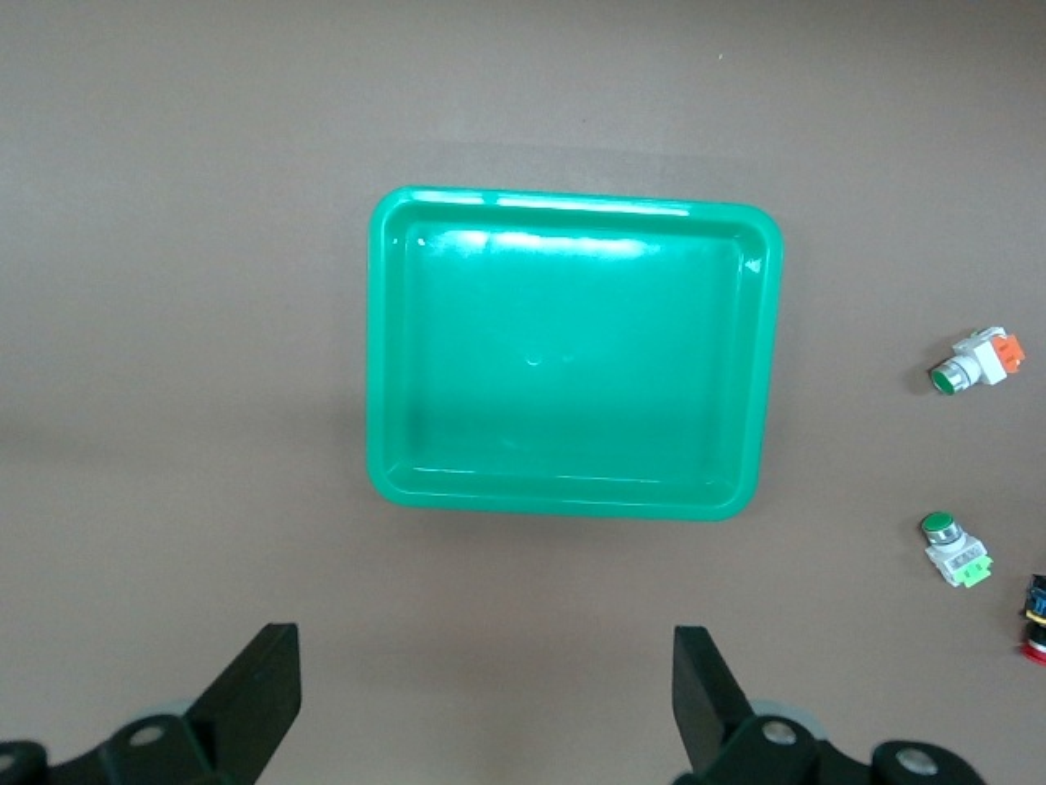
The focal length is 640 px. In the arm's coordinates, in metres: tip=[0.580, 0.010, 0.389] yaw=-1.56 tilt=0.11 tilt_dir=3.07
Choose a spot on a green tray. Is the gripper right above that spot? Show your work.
Green tray: pixel (572, 347)
Spot straight below the gripper: (520, 383)
Offset right in the image ≈ 0.046 m
Offset up in the image ≈ 0.031 m
Image right, in the arm's axes = (cos(yaw), sin(yaw)) = (cos(-1.56), sin(-1.56)) = (0.011, -1.000)
Image up, in the arm's axes = (-sin(yaw), cos(yaw)) = (1.000, 0.011)
Move = offset right × image right + offset up × image up = 0.046 × (0.011, -1.000) + 0.031 × (1.000, 0.011) = (0.032, -0.046) m
New position = tip + move = (0.580, 0.010) + (0.032, -0.046) = (0.612, -0.036) m
Distance to move = √(0.032² + (-0.046)²) = 0.056 m
Lined up (within 0.02 m)? 0.056 ≥ 0.02, so no
